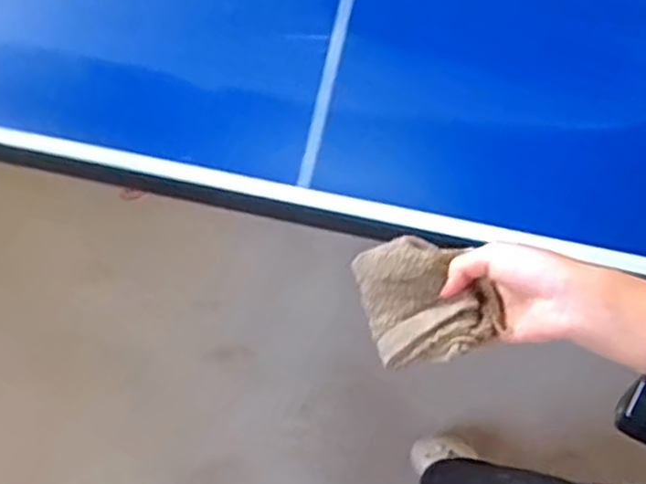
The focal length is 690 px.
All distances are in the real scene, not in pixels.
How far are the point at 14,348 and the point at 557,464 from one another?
1165 millimetres

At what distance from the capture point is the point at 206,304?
1.504 meters

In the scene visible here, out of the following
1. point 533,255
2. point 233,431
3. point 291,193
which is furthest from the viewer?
point 233,431

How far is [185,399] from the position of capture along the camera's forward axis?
1.402 m

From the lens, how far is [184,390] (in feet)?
4.638

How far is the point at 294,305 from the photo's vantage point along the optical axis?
1.491 meters

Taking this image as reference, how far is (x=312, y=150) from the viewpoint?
0.820m

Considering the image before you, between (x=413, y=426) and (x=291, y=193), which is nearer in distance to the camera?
(x=291, y=193)

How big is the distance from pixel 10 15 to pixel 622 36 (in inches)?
27.88

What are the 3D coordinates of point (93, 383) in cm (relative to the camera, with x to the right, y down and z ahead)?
(-51.2, 31.6, 149.8)

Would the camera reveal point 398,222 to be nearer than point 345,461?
Yes

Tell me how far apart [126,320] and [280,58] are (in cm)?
88.9

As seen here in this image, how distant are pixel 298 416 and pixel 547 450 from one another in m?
0.472

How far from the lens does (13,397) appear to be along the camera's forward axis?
1488 mm

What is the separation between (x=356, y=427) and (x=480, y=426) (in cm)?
23.7

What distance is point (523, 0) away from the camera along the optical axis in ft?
2.701

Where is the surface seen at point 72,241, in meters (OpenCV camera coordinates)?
(-0.590, -0.001, 1.575)

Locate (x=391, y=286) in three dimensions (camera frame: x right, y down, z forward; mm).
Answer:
(50, 33, 529)

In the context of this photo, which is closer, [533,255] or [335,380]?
[533,255]

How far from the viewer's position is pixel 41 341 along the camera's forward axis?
1.535 m

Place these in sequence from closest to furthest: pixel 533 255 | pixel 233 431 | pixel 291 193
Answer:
pixel 533 255
pixel 291 193
pixel 233 431

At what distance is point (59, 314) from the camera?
1549 mm

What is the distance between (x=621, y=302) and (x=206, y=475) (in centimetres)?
105.5
